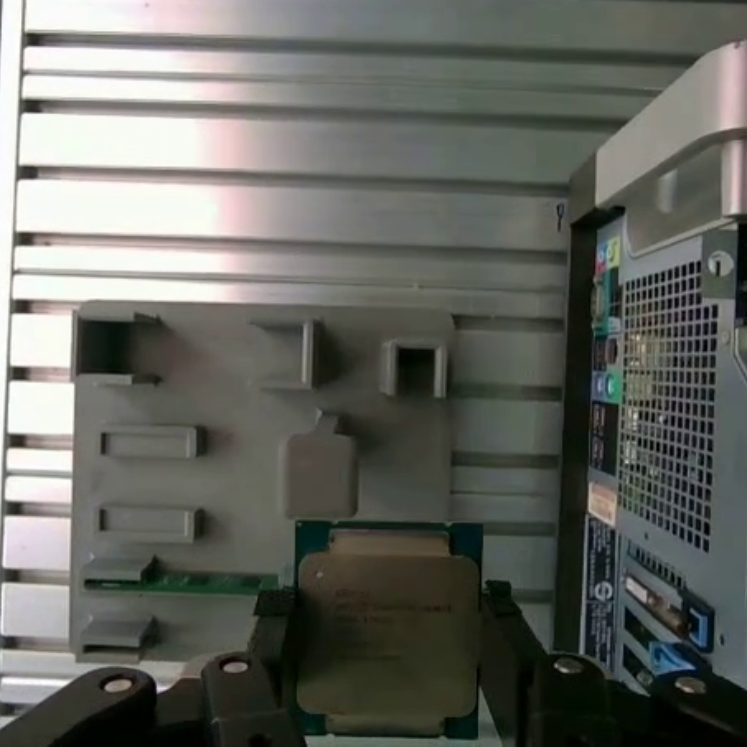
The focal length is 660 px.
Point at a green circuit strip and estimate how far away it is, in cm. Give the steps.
Pixel: (162, 582)
Opposite edges: (86, 583), (277, 583)
Size in pixels = 277 - 86 = 191 px
Real size ≈ 10.4 cm
Depth = focal length × real size / size in pixels = 660 × 10.4 / 191 = 35.9 cm
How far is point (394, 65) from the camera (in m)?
0.39
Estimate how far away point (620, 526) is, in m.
0.32
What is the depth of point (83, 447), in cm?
37.8
